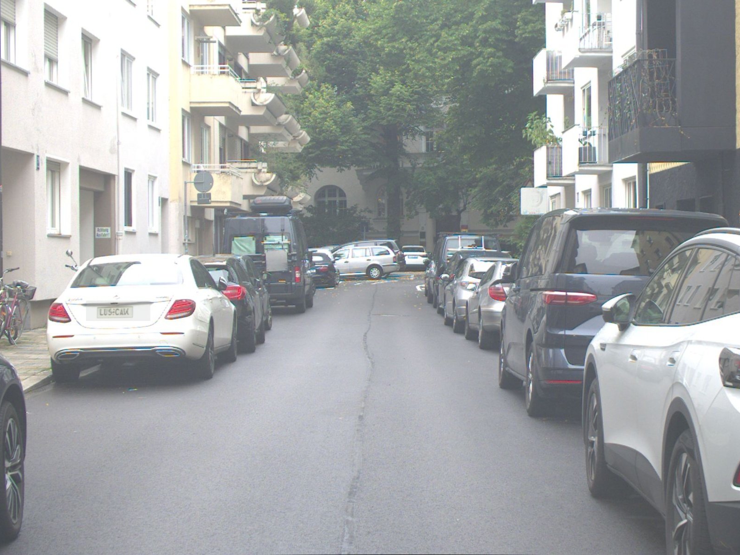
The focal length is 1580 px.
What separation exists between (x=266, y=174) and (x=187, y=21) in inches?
469

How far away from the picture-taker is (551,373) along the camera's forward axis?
13837mm

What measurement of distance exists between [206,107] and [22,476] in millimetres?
38736

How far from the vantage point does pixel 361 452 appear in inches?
469

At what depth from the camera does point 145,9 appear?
3839 centimetres

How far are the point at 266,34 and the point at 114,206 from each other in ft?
68.3

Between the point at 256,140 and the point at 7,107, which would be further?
the point at 256,140

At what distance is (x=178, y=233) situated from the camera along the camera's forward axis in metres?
43.7

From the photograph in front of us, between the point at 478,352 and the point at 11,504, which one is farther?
the point at 478,352

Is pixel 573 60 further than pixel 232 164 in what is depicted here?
No

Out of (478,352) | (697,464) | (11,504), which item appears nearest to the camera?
(697,464)

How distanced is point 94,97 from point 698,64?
1325 cm

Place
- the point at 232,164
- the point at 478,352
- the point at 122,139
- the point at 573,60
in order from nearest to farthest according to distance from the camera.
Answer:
the point at 478,352 < the point at 122,139 < the point at 573,60 < the point at 232,164

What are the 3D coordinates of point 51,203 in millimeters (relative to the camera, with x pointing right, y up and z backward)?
(-5681, 1313, -28376)

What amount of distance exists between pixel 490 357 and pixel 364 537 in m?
15.2

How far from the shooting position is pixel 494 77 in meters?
54.0

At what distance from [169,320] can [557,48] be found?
37.3 metres

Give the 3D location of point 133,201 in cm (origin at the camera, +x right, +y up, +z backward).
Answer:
(-539, 172, -3623)

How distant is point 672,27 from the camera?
26.9m

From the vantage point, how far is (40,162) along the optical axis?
2828 centimetres

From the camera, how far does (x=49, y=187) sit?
93.0ft

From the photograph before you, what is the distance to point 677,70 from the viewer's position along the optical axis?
24.1 m

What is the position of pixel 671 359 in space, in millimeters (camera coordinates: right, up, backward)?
(1444, -390, -7573)
